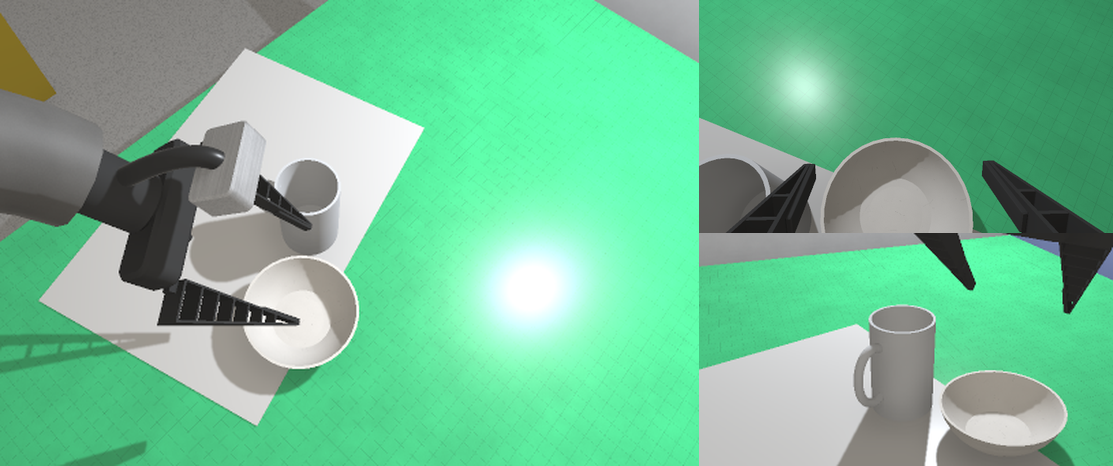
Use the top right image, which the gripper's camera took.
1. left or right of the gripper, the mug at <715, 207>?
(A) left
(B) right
A
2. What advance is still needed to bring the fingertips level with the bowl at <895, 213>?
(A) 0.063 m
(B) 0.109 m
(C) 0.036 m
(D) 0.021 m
B
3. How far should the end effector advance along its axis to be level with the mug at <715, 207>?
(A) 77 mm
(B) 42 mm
A
